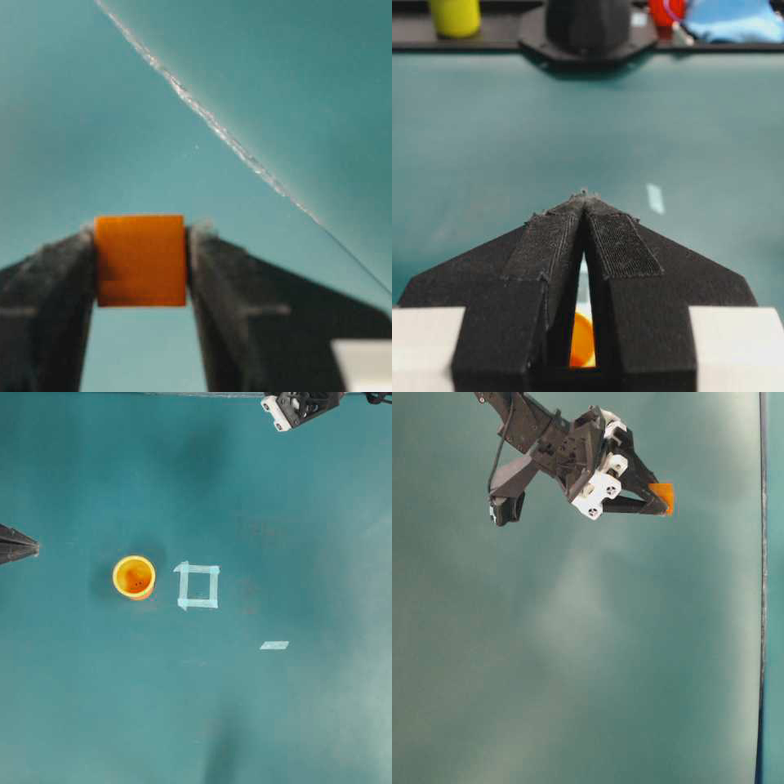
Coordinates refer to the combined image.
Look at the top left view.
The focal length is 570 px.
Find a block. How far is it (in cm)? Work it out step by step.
Pixel: (139, 259)
Edges: (139, 214), (142, 306)
Size in the image = sqrt((142 - 139)^2 + (306 - 214)^2) = 92 px
Actual size: about 2.3 cm
Distance = focal length * actual size / size in the image = 570 * 2.3 / 92 = 14.2 cm
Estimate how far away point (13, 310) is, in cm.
9.2
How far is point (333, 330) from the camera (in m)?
0.082
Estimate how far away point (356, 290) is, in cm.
30.2
